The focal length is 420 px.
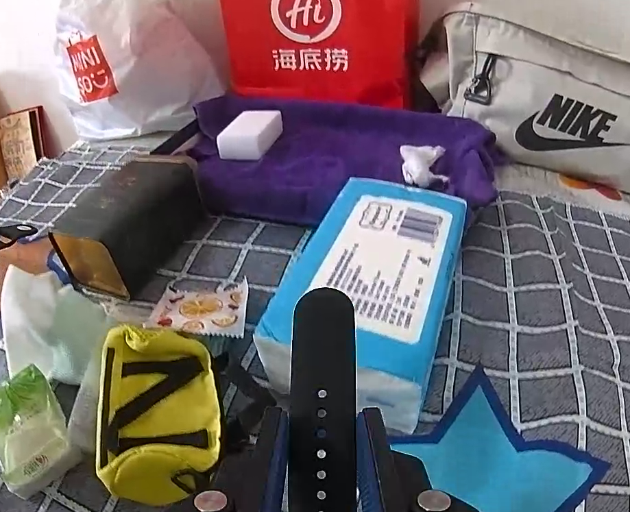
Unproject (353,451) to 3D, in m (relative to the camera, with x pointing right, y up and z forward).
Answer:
(0.010, -0.051, 0.101)

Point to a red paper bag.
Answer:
[313, 18]

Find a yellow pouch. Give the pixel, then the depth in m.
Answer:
(155, 402), 0.211 m

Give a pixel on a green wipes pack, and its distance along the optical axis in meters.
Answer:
(25, 435), 0.190 meters

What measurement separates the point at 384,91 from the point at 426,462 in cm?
41.6

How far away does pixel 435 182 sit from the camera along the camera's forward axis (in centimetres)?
39.5

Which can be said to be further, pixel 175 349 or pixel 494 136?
pixel 494 136

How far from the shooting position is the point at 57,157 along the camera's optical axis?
21.02 inches

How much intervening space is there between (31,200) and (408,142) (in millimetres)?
475

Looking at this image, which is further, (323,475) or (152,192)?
(152,192)

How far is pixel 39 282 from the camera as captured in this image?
261mm

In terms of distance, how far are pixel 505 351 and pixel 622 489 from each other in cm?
12.2

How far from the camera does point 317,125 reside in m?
0.504

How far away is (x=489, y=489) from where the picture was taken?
181 mm

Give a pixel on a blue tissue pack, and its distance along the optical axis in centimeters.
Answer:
(374, 271), 23.4 centimeters

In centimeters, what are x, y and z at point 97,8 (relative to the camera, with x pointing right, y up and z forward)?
(-26.4, 31.4, 40.5)

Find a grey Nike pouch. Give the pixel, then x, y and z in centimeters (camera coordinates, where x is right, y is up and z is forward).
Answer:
[565, 114], at (27.3, 16.6, 39.1)

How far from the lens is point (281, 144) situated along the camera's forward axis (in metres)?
0.478

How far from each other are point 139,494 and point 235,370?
3.47 inches

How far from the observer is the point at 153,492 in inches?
7.15

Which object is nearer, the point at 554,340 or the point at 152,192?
the point at 554,340

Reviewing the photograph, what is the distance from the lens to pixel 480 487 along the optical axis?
0.182 metres
